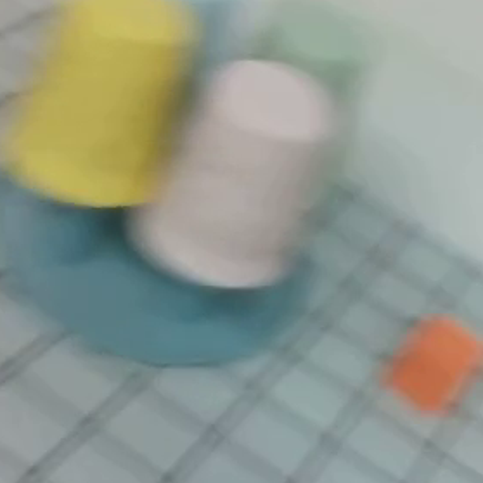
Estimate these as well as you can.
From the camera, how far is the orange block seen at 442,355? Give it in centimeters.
53.6
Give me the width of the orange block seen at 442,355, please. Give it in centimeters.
3.9
